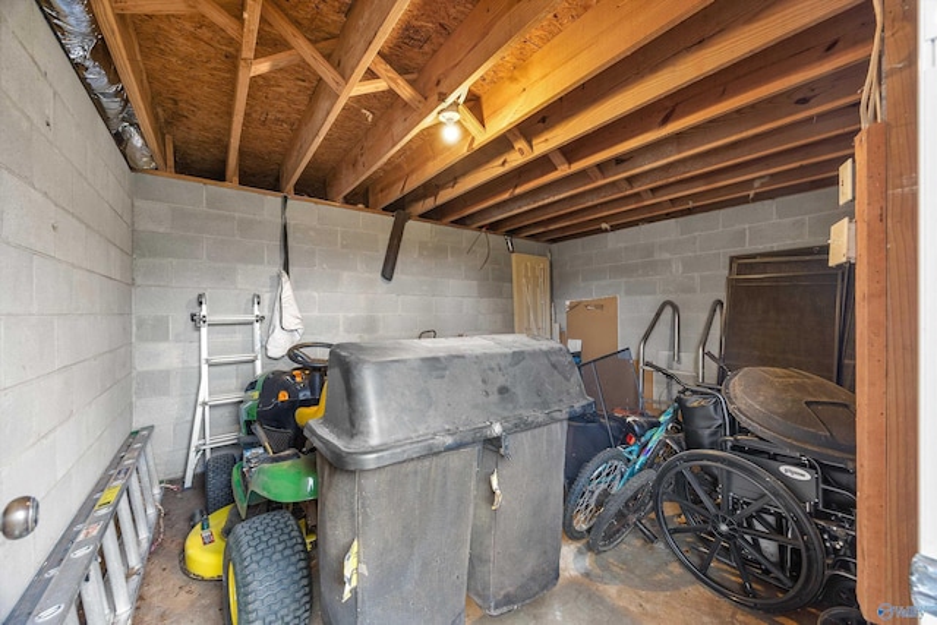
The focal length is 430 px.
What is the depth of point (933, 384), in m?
0.664
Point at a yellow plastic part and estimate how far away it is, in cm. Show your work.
Position in the image: (207, 551)
Opposite edges: (198, 577), (226, 505)
Size in the image = √((226 − 198)² + (577 − 505)²) = 77 px
Real size ≈ 33.8 cm
Distance from the camera = focal length × real size ÷ size in the image = 430 × 33.8 ÷ 77 = 188.8 cm
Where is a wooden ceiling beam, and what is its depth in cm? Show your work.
Position in the image: (681, 113)
Opposite edges: (439, 218), (865, 51)
Size in the image = √((865 − 439)² + (218 − 51)²) = 458 px
Real size ≈ 220.1 cm
Distance from the camera = focal length × real size ÷ size in the image = 430 × 220.1 ÷ 458 = 206.6 cm
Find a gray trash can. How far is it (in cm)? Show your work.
Position in the image: (519, 520)
Opposite edges: (499, 614), (548, 417)
Size in the image = √((548 − 499)² + (614 − 417)²) = 203 px
Real size ≈ 73.4 cm
Distance from the camera = focal length × real size ÷ size in the image = 430 × 73.4 ÷ 203 = 155.5 cm
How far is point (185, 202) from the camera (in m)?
2.774
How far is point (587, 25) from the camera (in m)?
1.659
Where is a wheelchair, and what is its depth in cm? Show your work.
Position in the image: (764, 491)
Opposite edges: (756, 368), (773, 611)
Size in the image = √((773 − 756)² + (611 − 368)²) = 244 px
Real size ≈ 101.8 cm
Distance from the camera = focal length × real size ÷ size in the image = 430 × 101.8 ÷ 244 = 179.4 cm
